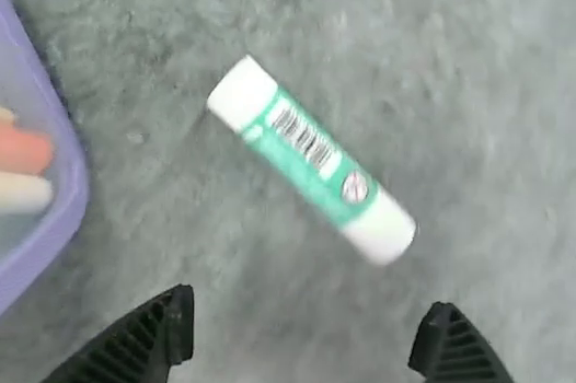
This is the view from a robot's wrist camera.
**Question:** Give me the width of the green-and-white glue stick at (311, 159), please. Measure in inches. Leave out the unit.
**Answer:** 0.8

**Question:** What's the end-to-end length of the green-and-white glue stick at (311, 159), in inches? Leave out the unit.
**Answer:** 3.3

